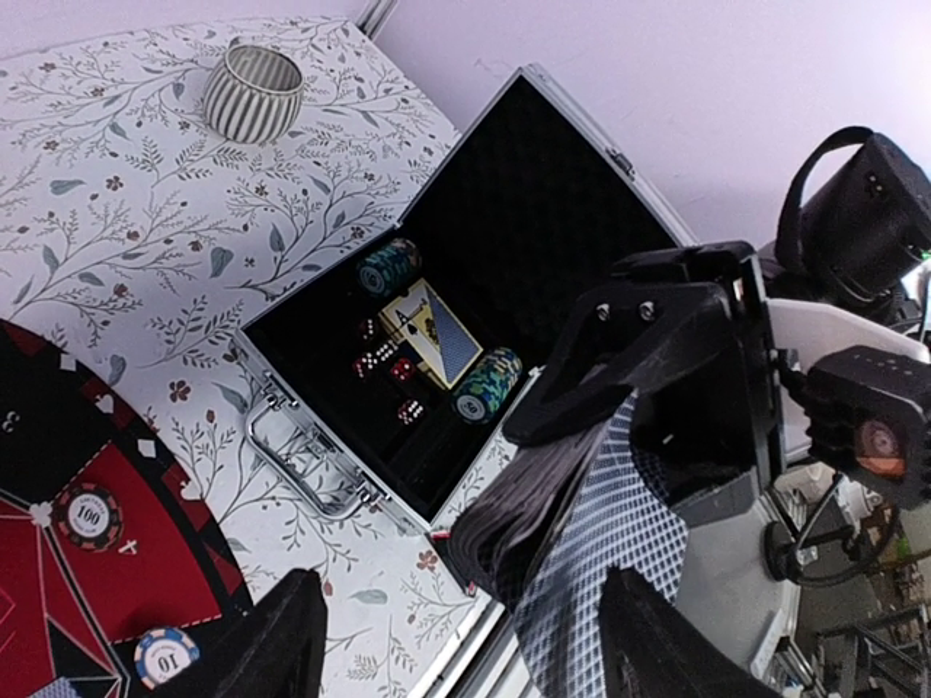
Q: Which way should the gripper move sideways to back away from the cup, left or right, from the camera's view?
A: Right.
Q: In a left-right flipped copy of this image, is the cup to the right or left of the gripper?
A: Right.
